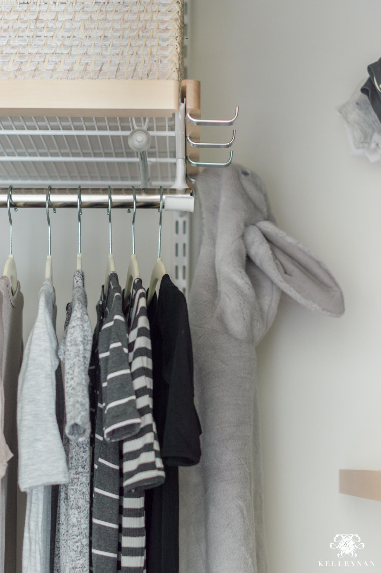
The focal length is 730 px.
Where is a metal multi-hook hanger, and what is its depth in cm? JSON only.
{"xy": [211, 144], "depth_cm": 99.7}
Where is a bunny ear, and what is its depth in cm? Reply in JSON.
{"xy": [293, 268], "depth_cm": 110.9}
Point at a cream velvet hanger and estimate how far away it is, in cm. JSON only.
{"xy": [133, 256], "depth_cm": 101.6}
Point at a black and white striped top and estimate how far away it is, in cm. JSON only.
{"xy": [139, 443], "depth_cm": 84.9}
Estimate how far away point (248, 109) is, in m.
1.332
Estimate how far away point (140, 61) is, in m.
0.998
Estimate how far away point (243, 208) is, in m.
1.132
